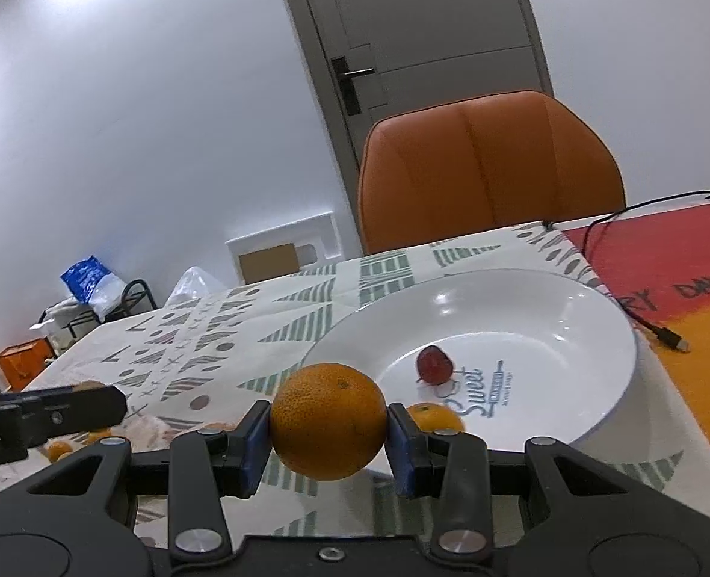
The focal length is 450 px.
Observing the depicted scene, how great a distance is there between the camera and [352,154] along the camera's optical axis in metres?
1.672

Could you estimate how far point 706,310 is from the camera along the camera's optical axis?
10.72 inches

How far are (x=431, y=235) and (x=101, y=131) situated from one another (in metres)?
1.666

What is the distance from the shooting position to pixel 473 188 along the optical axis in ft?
2.523

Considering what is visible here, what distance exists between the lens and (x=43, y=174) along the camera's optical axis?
1.752 metres

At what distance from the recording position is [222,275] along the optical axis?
6.223 ft

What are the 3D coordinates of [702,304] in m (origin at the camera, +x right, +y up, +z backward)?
(0.280, -0.010, -0.281)

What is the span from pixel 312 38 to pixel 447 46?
506 mm

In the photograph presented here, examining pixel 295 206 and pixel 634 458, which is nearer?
pixel 634 458

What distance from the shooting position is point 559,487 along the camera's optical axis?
6.8 centimetres

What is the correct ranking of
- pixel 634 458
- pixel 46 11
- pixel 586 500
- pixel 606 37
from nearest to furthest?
pixel 586 500
pixel 634 458
pixel 606 37
pixel 46 11

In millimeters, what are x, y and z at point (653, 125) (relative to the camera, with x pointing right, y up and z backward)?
(768, 421, -909)

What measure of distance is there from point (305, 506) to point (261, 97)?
1.661 meters

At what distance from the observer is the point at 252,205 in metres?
1.777

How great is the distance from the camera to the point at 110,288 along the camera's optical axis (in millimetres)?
1817

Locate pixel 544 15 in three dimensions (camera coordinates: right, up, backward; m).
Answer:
(0.691, 0.982, -1.292)

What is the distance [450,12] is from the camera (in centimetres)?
142.7

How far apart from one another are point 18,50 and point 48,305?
1377 mm

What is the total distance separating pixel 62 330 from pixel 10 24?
1.633 meters

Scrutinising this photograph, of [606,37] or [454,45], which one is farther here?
[454,45]

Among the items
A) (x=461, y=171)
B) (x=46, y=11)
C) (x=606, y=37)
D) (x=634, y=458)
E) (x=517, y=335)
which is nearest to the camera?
(x=634, y=458)

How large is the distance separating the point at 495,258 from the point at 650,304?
173mm
